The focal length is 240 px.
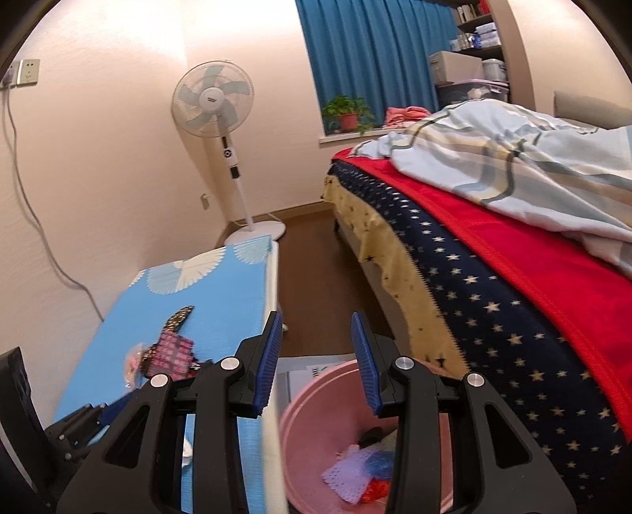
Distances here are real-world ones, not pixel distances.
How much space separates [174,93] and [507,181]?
1.39m

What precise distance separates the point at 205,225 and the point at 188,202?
20.5cm

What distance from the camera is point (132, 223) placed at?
2.054 feet

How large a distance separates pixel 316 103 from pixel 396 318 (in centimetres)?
140.2

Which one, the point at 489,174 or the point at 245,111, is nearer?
the point at 489,174

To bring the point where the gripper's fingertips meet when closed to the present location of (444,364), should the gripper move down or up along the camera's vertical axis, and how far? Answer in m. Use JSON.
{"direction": "down", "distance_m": 0.106}

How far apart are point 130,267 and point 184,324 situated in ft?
1.29

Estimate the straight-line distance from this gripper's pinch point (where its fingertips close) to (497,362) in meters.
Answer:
0.18

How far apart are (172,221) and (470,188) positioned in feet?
3.44

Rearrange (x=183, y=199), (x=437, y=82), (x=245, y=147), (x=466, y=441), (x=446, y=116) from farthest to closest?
(x=437, y=82) > (x=245, y=147) > (x=183, y=199) > (x=446, y=116) > (x=466, y=441)

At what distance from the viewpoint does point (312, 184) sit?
1.59 m

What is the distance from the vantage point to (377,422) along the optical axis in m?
0.38

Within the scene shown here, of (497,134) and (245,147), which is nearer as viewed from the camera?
(497,134)

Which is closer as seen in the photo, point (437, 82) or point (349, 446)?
point (349, 446)

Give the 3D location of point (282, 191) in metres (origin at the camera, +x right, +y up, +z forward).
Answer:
(-0.225, 0.457, 1.575)

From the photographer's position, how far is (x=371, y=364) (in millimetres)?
77

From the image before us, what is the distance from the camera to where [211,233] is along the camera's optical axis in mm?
1325

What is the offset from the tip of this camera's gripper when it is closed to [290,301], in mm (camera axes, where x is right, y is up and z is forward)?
(-104, -132, 835)

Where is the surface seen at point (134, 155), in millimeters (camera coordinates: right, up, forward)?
(-663, 380, 645)

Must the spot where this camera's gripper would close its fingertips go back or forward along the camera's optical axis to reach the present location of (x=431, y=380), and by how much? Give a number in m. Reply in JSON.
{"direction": "back", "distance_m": 0.065}

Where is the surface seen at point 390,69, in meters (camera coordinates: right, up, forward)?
(0.693, 1.764, 1.665)

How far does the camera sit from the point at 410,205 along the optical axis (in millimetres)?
359

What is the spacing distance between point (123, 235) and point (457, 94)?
255.6 centimetres

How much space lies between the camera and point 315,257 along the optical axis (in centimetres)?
122.1

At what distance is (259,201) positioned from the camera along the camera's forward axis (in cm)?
158.2

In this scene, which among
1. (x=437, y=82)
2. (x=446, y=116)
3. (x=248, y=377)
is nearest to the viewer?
(x=248, y=377)

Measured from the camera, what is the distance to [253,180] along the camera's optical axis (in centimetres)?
150.5
